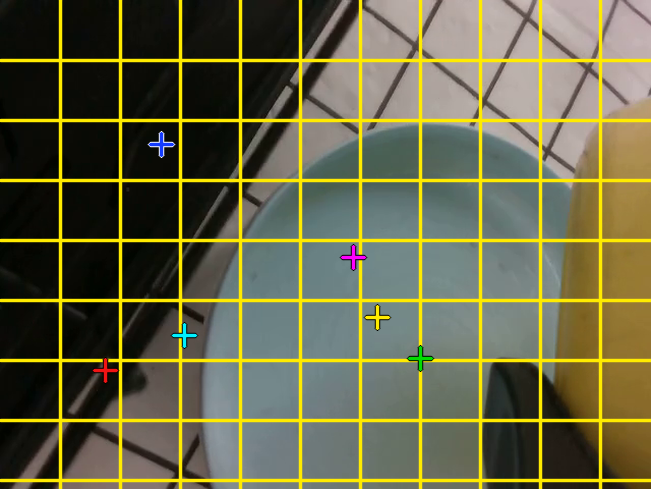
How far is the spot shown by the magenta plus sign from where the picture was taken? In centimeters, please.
24.2 cm
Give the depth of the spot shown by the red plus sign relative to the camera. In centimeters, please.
22.0 cm
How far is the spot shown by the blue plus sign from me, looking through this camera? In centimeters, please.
22.4 cm
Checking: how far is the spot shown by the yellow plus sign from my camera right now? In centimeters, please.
24.5 cm
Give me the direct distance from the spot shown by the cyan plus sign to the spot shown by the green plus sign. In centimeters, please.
9.4 cm
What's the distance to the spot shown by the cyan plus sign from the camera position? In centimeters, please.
23.3 cm
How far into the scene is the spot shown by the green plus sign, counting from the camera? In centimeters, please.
25.0 cm
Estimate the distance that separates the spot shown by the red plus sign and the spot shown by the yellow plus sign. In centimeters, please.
10.3 cm
